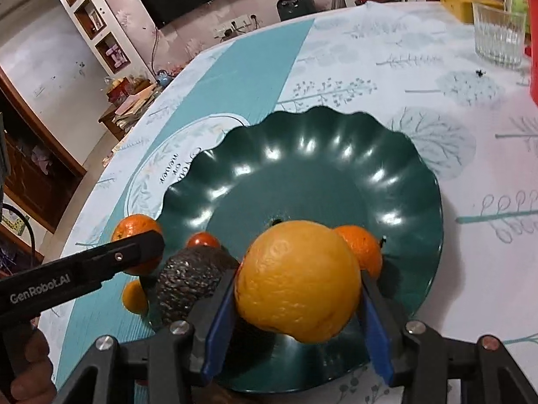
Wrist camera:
**Along the viewing direction, how far away is the orange near x=299, y=275, in cm?**
It's about 9.2 centimeters away.

**What is the distance between the camera and the avocado near x=190, y=276, in cm?**
I'd estimate 13.6 centimeters.

**What's the grasp width for the orange near x=299, y=275, in cm?**
4.8 centimeters wide.

**Could you tell me how far apart the avocado near x=190, y=276 and the red tomato near x=202, y=237 really are, in cm?**
Around 6.0 centimeters.

